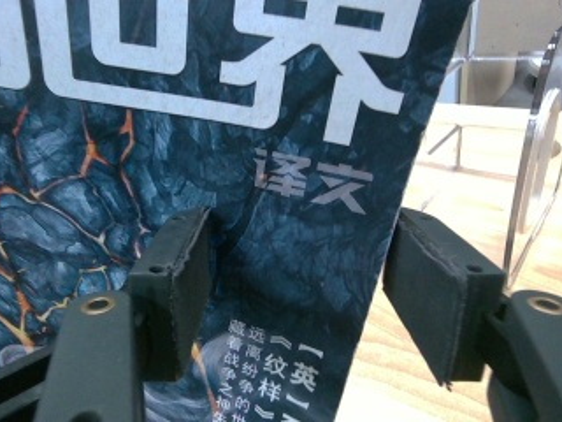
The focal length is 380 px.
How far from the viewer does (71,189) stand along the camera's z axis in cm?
10.7

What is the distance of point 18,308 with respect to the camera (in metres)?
0.124

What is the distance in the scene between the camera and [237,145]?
9.5 cm

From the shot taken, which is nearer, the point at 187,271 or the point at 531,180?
the point at 187,271

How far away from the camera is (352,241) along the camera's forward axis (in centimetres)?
9.9

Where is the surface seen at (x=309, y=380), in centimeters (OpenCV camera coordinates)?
(0.8, 5.0, 11.4)

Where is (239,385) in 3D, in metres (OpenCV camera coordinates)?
(-0.013, 0.055, 0.119)

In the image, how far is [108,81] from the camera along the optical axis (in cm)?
9.5

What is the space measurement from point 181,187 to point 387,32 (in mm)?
62

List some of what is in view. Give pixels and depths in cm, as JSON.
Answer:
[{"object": "cover", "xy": [115, 176], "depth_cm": 10.4}]

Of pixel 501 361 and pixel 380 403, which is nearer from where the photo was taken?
pixel 501 361

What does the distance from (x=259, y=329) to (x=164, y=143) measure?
5.9cm

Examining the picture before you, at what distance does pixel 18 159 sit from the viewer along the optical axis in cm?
10.6

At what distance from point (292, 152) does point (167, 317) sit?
0.048 meters

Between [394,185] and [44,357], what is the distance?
80mm

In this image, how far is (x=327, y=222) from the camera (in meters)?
0.098

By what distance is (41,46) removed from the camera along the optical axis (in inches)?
3.73

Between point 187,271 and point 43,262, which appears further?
point 43,262
